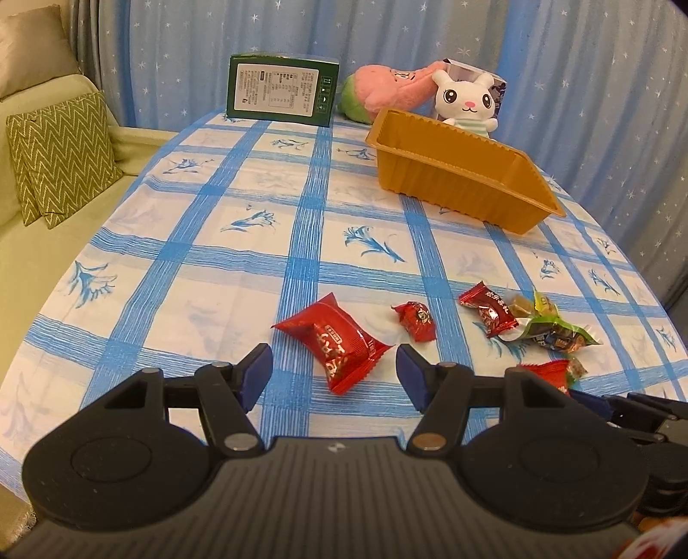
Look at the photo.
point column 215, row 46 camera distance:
813 mm
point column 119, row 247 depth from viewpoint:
248 mm
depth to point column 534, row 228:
412 mm
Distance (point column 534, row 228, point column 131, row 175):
1251 mm
